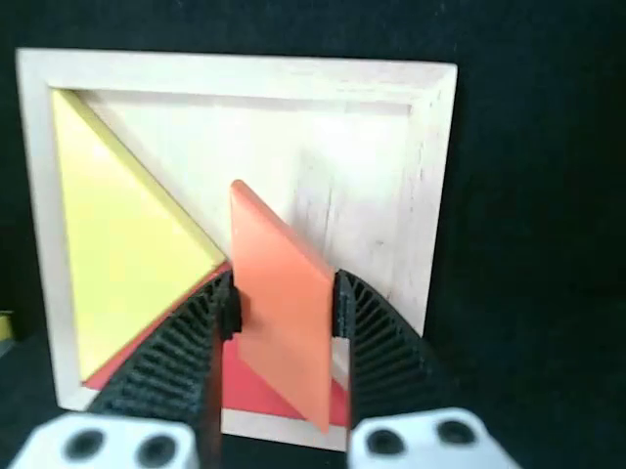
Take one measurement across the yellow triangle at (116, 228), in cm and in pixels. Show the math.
Real span ≈ 4.7 cm
Opposite edges: (67, 234), (194, 221)
Apparent span = sqrt((194 - 67)^2 + (234 - 221)^2) = 128 px
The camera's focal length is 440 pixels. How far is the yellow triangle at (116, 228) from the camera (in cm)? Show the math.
Distance = focal length * real span / apparent span = 440 * 4.7 / 128 = 16.2 cm
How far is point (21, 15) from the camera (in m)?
0.137
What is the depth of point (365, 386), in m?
0.090
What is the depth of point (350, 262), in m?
0.143
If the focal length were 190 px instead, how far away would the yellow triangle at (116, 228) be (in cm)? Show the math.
Distance = focal length * real span / apparent span = 190 * 4.7 / 128 = 7.0 cm
